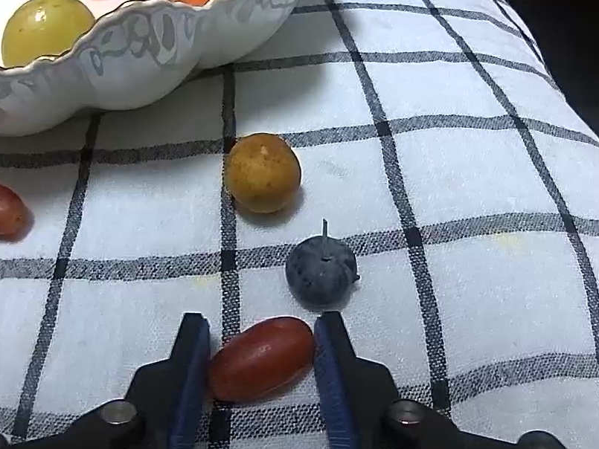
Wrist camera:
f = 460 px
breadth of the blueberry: 0.9 inches
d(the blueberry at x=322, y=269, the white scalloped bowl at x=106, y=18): 3.7 inches
